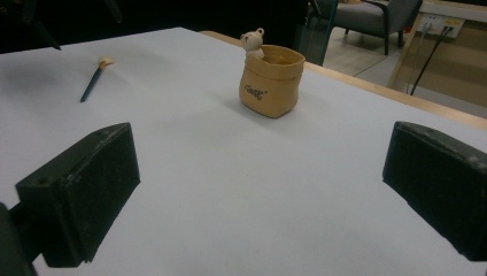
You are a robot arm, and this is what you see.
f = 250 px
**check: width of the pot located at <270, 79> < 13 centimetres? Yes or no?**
yes

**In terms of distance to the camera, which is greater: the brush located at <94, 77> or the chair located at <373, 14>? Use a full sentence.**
Between the brush located at <94, 77> and the chair located at <373, 14>, the more distant from the lens is the chair.

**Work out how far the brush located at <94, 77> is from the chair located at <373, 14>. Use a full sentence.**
Between the brush located at <94, 77> and the chair located at <373, 14>, the distance is 320.3 centimetres.

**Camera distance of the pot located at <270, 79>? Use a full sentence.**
From where the picture was taken, the pot located at <270, 79> is about 31.4 centimetres away.

